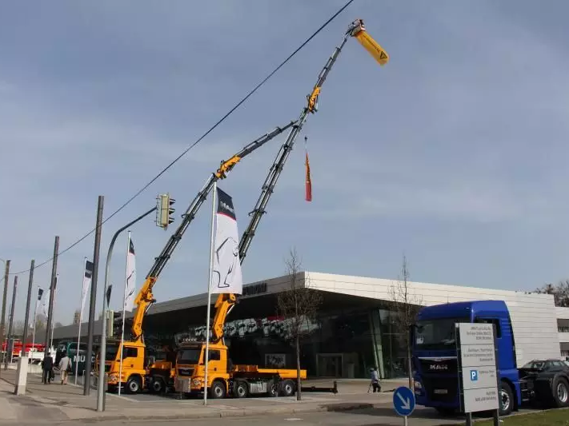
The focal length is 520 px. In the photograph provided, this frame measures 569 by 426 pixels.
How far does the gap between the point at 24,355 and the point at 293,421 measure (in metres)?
16.4

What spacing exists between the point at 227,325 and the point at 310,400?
135 ft

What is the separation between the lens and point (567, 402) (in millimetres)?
19602

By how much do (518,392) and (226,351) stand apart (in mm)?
14292

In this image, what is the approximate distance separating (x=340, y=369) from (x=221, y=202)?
29840 millimetres

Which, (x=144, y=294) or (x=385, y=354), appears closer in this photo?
(x=144, y=294)

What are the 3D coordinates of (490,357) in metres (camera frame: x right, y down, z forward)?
(4.58, 3.23, 11.61)

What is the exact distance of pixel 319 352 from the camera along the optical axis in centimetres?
5063

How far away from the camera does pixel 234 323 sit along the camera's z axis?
212 feet

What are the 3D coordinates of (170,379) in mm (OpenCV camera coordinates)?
(-6390, 9360, 29259)

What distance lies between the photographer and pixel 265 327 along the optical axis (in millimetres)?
58778

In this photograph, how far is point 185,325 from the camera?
7905 centimetres

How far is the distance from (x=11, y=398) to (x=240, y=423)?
1323cm

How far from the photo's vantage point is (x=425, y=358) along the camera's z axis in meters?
16.7

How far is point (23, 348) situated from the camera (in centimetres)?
2713

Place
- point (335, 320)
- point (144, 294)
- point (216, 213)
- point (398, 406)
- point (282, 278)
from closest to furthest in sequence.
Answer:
point (398, 406), point (216, 213), point (144, 294), point (282, 278), point (335, 320)

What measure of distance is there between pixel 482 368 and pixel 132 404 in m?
16.3

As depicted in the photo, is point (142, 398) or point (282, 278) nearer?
point (142, 398)

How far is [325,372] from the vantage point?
49.9 meters

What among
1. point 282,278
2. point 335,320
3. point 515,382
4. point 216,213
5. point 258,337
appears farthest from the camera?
point 258,337

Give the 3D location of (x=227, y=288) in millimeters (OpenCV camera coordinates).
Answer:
(-2474, 3276, 22654)

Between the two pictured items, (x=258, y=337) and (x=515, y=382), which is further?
(x=258, y=337)

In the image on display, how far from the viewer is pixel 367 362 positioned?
150ft
